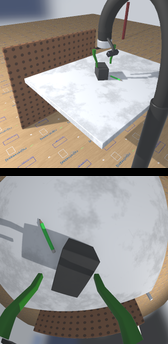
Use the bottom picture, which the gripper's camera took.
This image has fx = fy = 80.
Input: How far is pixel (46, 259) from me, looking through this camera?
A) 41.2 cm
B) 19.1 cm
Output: B
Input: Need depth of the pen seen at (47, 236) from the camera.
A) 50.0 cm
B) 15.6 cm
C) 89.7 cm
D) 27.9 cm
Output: B
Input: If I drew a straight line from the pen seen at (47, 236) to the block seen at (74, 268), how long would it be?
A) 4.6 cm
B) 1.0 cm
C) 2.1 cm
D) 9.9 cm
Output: D
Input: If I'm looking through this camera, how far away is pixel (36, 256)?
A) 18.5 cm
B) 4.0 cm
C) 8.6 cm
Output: A
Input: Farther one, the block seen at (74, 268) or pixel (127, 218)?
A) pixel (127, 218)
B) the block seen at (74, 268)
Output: A
